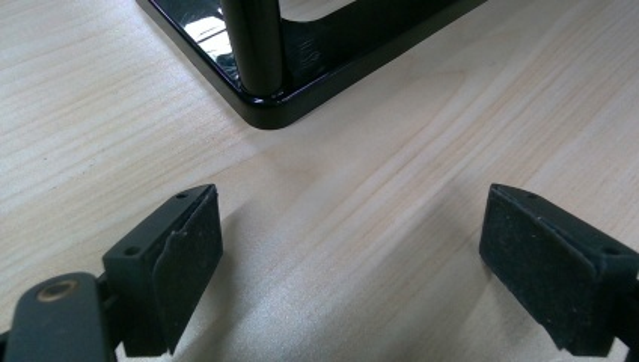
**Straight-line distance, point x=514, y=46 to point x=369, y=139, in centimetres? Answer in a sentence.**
The distance from point x=514, y=46 to point x=369, y=139 is 8.6 centimetres.

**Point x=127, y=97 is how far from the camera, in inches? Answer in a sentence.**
Along the camera's viewing axis, point x=127, y=97 is 5.1 inches out.

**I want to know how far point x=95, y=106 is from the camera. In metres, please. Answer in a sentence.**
Seen from the camera, point x=95, y=106 lies at a depth of 0.127 metres.

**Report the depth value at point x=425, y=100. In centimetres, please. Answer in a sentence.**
The depth of point x=425, y=100 is 13.0 centimetres.

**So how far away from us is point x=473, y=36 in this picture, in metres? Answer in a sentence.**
From the lens, point x=473, y=36 is about 0.148 metres away.

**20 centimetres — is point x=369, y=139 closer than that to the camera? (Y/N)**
Y.

